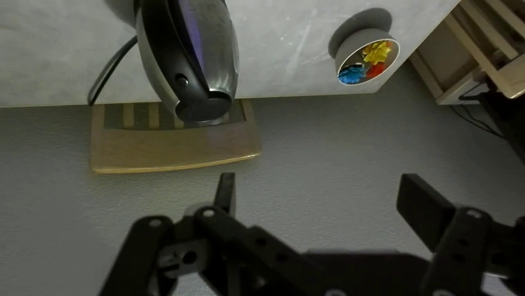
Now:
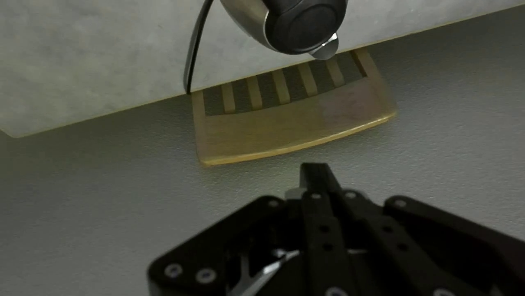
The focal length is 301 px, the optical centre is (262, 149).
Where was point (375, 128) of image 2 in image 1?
[245, 160]
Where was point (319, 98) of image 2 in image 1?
[207, 131]
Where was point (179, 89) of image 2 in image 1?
[81, 100]
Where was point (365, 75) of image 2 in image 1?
[245, 120]
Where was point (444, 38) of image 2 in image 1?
[304, 101]
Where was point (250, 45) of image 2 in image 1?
hidden
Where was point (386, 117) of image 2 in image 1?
[253, 155]
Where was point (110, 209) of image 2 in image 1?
out of view
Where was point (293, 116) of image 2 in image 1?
[184, 142]
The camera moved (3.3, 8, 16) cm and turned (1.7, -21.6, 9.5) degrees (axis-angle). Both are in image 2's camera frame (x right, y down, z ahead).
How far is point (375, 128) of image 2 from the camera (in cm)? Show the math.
Match in image 1: (245, 160)
Lens distortion: small
Corrected for the turn = (245, 160) rotated by (-1.7, 21.6, -9.5) degrees = (364, 163)
Disparity in y = 163 - 128 = 35 px
Pixels from centre = 163 - 149 = 14 px
Depth = (focal length * move down - pixels from centre * move ahead) / disparity = (301 * 8 - 14 * 16) / 35 = (2408 - 224) / 35 = 2184 / 35 = 62.4 cm
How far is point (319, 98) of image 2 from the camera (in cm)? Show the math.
Match in image 1: (207, 131)
Lens distortion: small
Corrected for the turn = (207, 131) rotated by (-1.7, 21.6, -9.5) degrees = (320, 140)
Disparity in y = 140 - 98 = 42 px
Pixels from centre = 140 - 149 = -9 px
Depth = (focal length * move down - pixels from centre * move ahead) / disparity = (301 * 8 - (-9) * 16) / 42 = (2408 - (-144)) / 42 = 2552 / 42 = 60.8 cm
